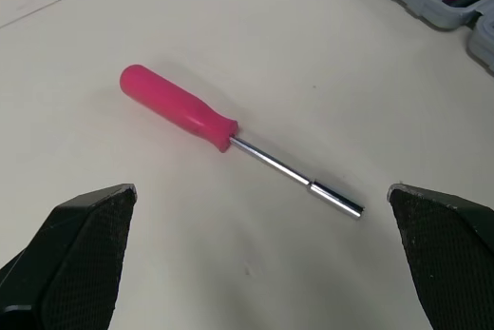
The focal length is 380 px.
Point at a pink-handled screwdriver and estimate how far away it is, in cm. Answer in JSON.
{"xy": [175, 104], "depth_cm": 23.1}
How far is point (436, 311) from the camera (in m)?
0.079
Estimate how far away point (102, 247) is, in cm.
7.6
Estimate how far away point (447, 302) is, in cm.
7.5
